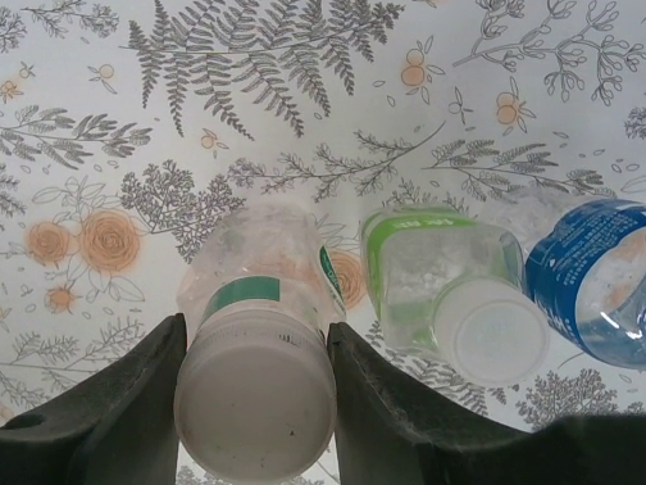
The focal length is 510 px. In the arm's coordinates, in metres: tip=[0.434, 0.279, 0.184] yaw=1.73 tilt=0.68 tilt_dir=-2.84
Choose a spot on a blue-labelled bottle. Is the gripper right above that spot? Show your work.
Blue-labelled bottle: at (604, 276)
Where the gripper would land: (259, 331)
Gap right in the picture ~ 0.122 m
Gap up in the picture ~ 0.009 m
Picture right, in the arm's axes = (cos(yaw), sin(yaw)) = (cos(1.73), sin(1.73)) = (-0.159, 0.987)
Picture up, in the arm's axes = (-sin(yaw), cos(yaw)) = (-0.987, -0.159)
Move = gap right * picture right + gap up * picture up = 0.122 * (-0.159, 0.987) + 0.009 * (-0.987, -0.159) = (-0.028, 0.119) m
Target = tip + move = (0.434, 0.279) + (-0.028, 0.119) = (0.406, 0.398) m
Length of the move = sqrt((-0.028)**2 + 0.119**2) = 0.122 m
Lined up (within 0.02 m)? 0.122 >= 0.02, so no
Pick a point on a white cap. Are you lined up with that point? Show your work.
White cap: at (254, 402)
Where the gripper would land: (259, 331)
Gap right in the picture ~ 0.003 m
Gap up in the picture ~ -0.007 m
Picture right, in the arm's axes = (cos(yaw), sin(yaw)) = (cos(1.73), sin(1.73)) = (-0.159, 0.987)
Picture up, in the arm's axes = (-sin(yaw), cos(yaw)) = (-0.987, -0.159)
Move = gap right * picture right + gap up * picture up = 0.003 * (-0.159, 0.987) + (-0.007) * (-0.987, -0.159) = (0.006, 0.004) m
Target = tip + move = (0.434, 0.279) + (0.006, 0.004) = (0.440, 0.283) m
Length of the move = sqrt(0.006**2 + 0.004**2) = 0.007 m
Lined up (within 0.02 m)? 0.007 < 0.02, so yes
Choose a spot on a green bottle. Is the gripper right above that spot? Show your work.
Green bottle: at (417, 276)
Where the gripper would land: (259, 331)
Gap right in the picture ~ 0.057 m
Gap up in the picture ~ 0.004 m
Picture right, in the arm's axes = (cos(yaw), sin(yaw)) = (cos(1.73), sin(1.73)) = (-0.159, 0.987)
Picture up, in the arm's axes = (-sin(yaw), cos(yaw)) = (-0.987, -0.159)
Move = gap right * picture right + gap up * picture up = 0.057 * (-0.159, 0.987) + 0.004 * (-0.987, -0.159) = (-0.013, 0.056) m
Target = tip + move = (0.434, 0.279) + (-0.013, 0.056) = (0.421, 0.335) m
Length of the move = sqrt((-0.013)**2 + 0.056**2) = 0.057 m
Lined up (within 0.02 m)? 0.057 >= 0.02, so no
